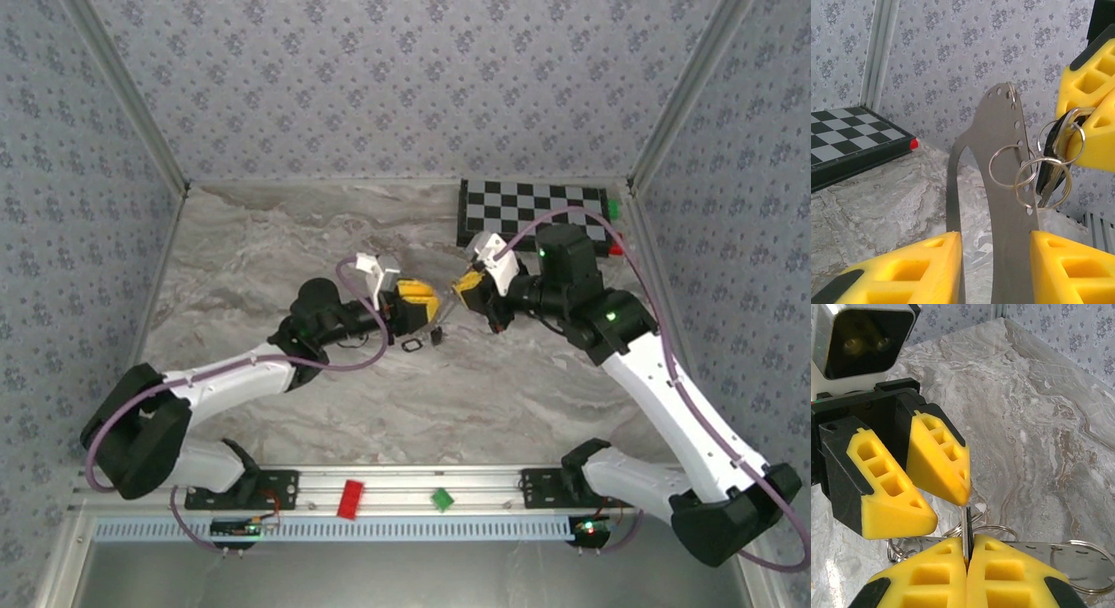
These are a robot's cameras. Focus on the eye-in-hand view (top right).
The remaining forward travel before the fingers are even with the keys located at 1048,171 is 0.023 metres.
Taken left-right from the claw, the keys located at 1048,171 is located 0.023 metres to the right.
